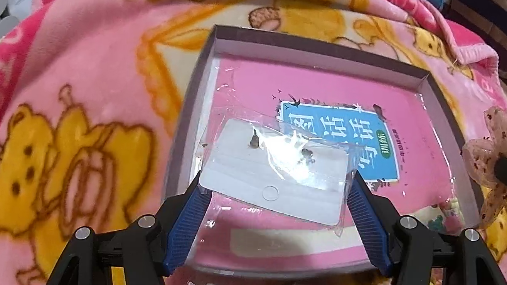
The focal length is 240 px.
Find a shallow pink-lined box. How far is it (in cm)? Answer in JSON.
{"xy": [447, 118], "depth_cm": 25.8}
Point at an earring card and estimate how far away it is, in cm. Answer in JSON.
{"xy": [276, 176], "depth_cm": 9.7}
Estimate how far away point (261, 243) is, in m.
0.157
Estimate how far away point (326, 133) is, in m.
0.227
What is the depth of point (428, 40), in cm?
41.3
